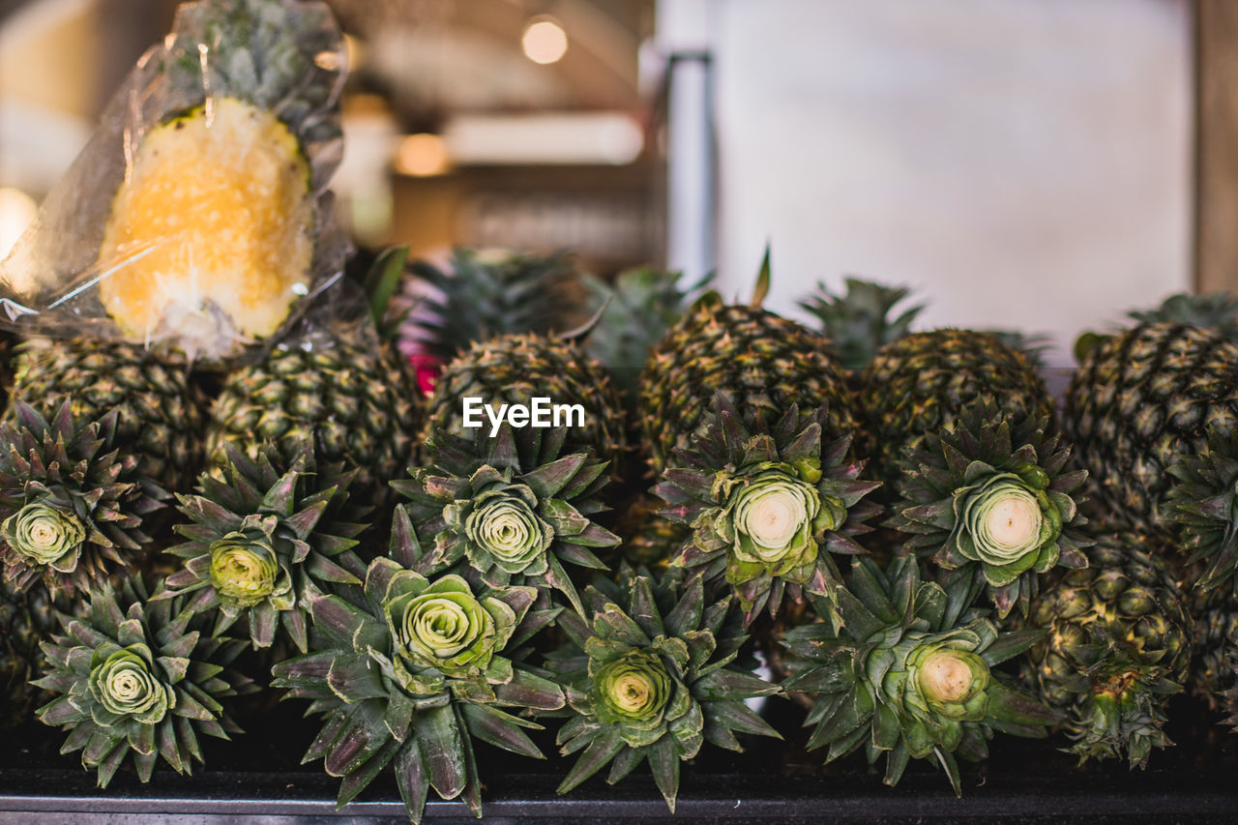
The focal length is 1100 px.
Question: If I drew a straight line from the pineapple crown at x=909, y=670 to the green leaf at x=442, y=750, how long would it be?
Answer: approximately 26.7 cm

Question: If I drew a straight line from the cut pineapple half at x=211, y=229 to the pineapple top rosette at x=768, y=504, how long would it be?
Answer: approximately 40.9 cm

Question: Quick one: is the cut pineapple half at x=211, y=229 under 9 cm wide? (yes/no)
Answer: no

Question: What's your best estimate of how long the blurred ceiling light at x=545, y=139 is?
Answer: approximately 68.3 cm

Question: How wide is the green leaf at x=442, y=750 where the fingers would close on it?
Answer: approximately 2.4 cm

